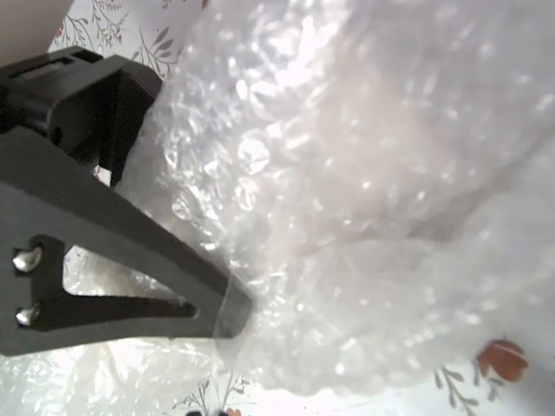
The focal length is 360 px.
Taking pixel 406,170 as the reference, pixel 87,82 is farther away by 4.0 cm.
Measured point to point, pixel 406,170 and pixel 401,95 are 1.5 cm apart.
The z-distance from the camera to pixel 401,160 is 7.7 cm.
Of pixel 552,337 and pixel 311,147, nearest the camera position is pixel 311,147.
The camera is separated from pixel 401,95 by 6.9 cm.
